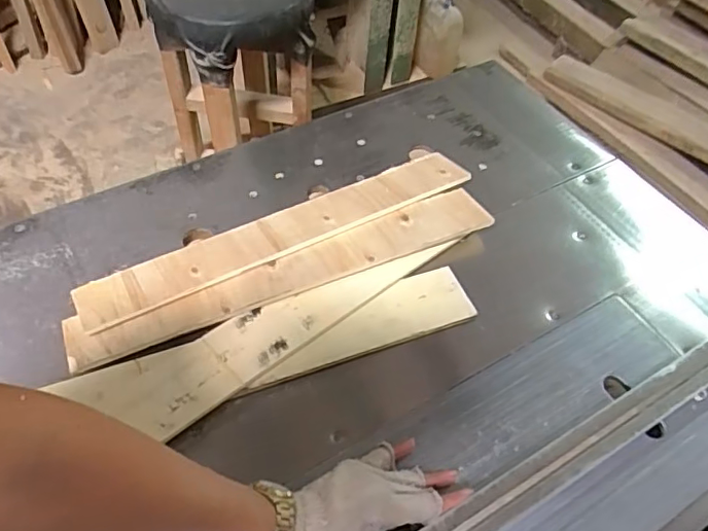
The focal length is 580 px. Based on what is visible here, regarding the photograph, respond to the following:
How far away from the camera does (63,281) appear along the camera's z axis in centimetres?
68.4

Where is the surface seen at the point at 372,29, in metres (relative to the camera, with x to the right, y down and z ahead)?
(0.049, -0.649, 1.597)

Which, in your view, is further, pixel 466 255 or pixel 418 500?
pixel 466 255

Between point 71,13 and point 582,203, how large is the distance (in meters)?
1.80

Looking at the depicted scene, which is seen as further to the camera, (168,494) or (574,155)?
(574,155)

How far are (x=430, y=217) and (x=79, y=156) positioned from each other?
1363mm

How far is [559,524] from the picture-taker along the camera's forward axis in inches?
21.63

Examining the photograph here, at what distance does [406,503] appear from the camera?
50.2 cm

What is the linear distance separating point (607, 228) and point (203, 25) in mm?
774

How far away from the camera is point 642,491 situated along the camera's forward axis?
571 mm

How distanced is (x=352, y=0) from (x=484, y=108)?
91.1 centimetres

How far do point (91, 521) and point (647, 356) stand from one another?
0.58m

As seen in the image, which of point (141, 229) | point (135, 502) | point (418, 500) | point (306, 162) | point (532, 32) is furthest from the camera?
point (532, 32)

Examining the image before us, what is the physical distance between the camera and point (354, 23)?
1.66 metres

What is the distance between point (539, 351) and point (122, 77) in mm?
1747

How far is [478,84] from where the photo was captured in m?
0.92

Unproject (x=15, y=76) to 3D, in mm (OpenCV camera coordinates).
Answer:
(-1096, -612, 1886)

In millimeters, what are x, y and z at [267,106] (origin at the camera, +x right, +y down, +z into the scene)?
(-198, -361, 1322)

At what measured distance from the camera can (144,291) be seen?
65.4 cm

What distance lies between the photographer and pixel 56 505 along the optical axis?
315 millimetres

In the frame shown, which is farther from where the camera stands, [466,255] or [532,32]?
[532,32]

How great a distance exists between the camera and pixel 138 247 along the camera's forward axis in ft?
2.33

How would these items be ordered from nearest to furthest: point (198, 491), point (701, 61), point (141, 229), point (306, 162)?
point (198, 491) → point (141, 229) → point (306, 162) → point (701, 61)
